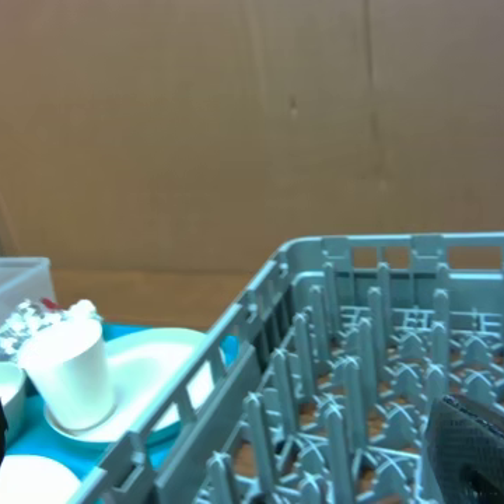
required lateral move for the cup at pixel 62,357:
left
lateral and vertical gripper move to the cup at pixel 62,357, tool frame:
left 13.7 centimeters and down 18.1 centimeters
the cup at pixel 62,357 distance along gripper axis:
25.0 centimeters
